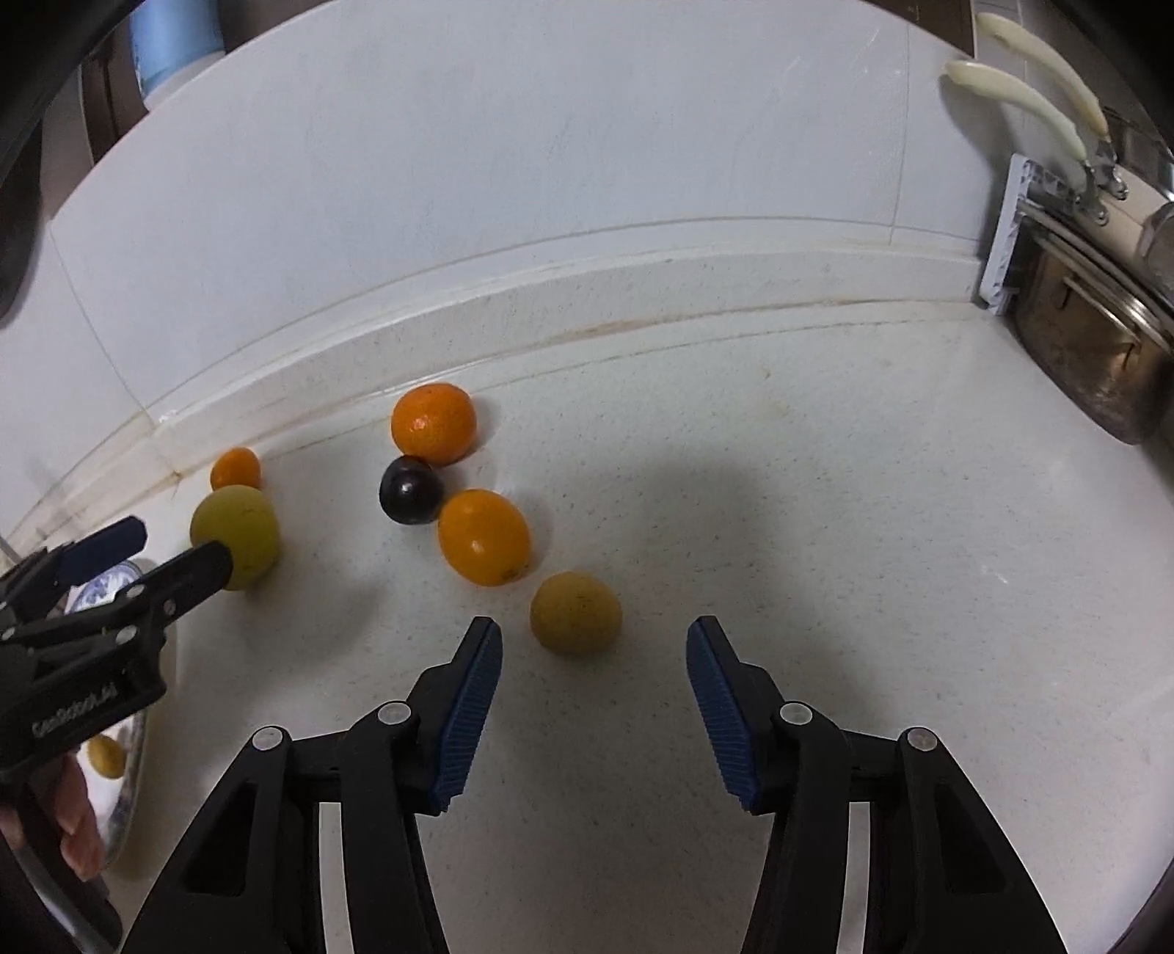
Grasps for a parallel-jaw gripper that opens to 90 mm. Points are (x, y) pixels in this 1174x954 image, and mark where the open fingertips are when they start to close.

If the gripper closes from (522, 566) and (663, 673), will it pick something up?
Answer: No

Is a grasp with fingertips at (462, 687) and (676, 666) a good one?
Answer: No

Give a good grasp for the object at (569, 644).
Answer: [[507, 647], [651, 601]]

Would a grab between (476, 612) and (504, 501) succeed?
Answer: Yes

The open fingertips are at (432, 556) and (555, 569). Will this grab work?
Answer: Yes

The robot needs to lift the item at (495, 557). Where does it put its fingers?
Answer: [[430, 587], [555, 521]]

